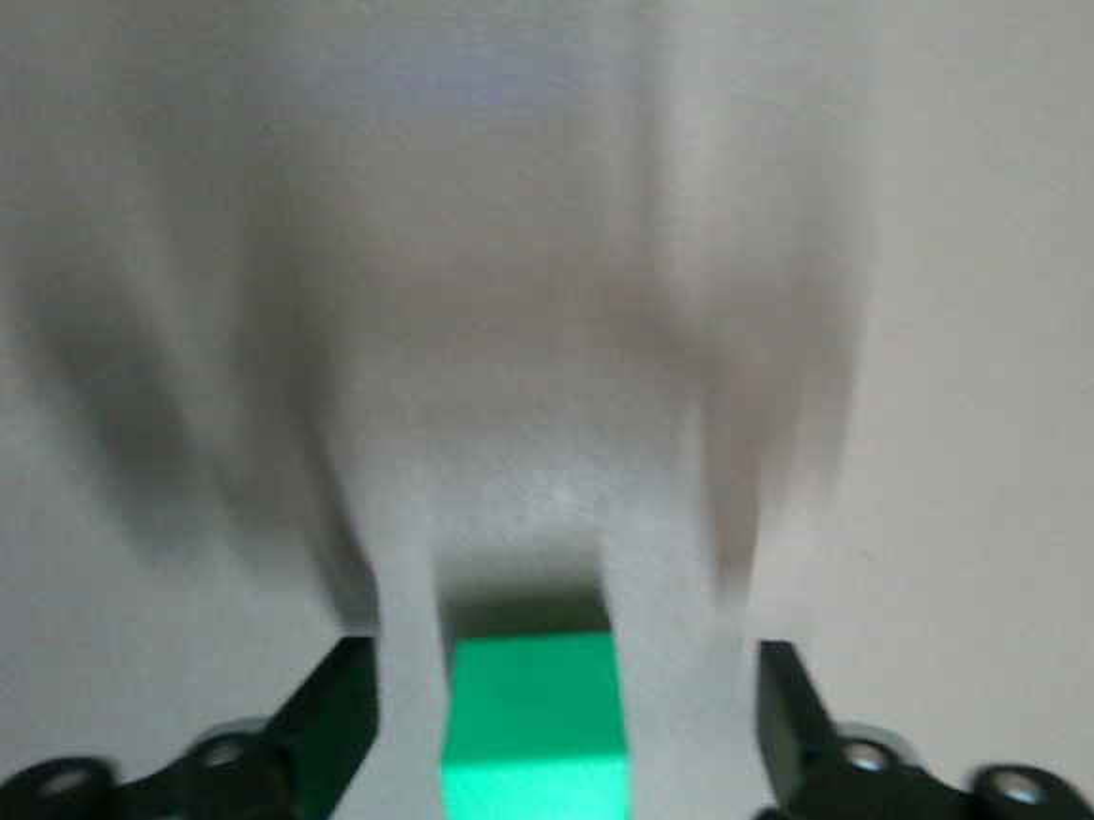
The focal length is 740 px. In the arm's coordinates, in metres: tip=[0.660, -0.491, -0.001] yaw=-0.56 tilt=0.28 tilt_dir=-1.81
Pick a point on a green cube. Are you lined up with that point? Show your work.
Green cube: pixel (537, 754)
Spot straight below the gripper: (568, 695)
Offset right in the image ≈ -0.006 m
Offset up in the image ≈ 0.015 m (as if seen from straight overhead; perspective puts the point's pixel below the landing spot)
Image right, in the arm's axes = (cos(yaw), sin(yaw)) = (cos(-0.56), sin(-0.56)) = (0.847, -0.531)
Image up, in the arm's axes = (-sin(yaw), cos(yaw)) = (0.531, 0.847)
Move = offset right · image right + offset up · image up = -0.006 · (0.847, -0.531) + 0.015 · (0.531, 0.847) = (0.003, 0.016) m
New position = tip + move = (0.660, -0.491) + (0.003, 0.016) = (0.663, -0.475) m
Distance to move = √(0.003² + 0.016²) = 0.016 m
Lined up (within 0.02 m)? 0.016 < 0.02, so yes
